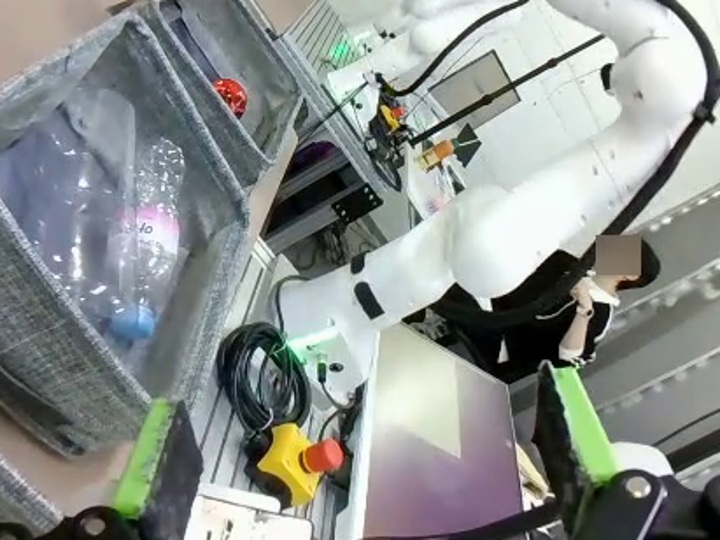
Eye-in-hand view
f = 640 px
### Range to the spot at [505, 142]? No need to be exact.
359 cm

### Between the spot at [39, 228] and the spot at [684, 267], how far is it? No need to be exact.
402 cm

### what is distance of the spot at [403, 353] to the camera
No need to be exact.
120 cm

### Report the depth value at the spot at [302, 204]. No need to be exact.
235 cm

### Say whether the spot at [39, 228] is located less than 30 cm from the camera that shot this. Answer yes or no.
no

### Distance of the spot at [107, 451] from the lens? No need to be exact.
41 cm

